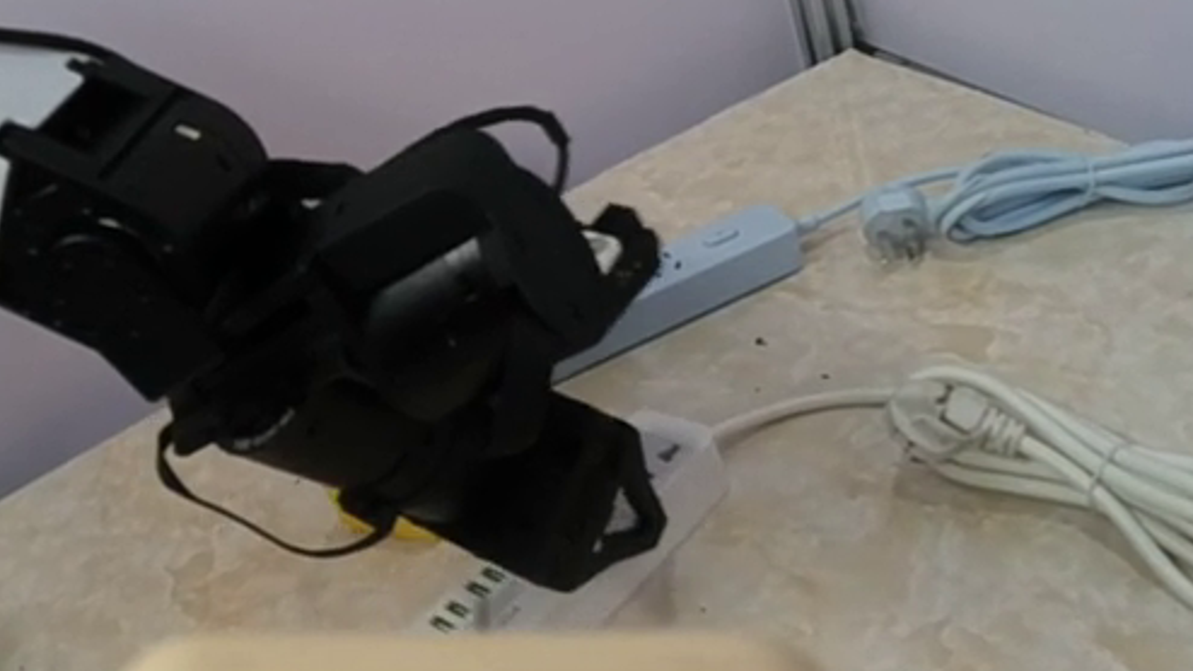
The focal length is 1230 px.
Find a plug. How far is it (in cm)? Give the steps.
Position in the image: (897, 216)
Endpoints: (895, 187), (895, 261)
Apparent span = 261 - 187 = 74 px
Physical span ≈ 3.9 cm
Depth = focal length · physical span / apparent span = 1230 · 3.9 / 74 = 64.8 cm
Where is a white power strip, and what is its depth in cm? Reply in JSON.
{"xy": [489, 602], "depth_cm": 47.8}
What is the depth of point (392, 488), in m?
0.40
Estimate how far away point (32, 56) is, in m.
0.35
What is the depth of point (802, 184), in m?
0.72
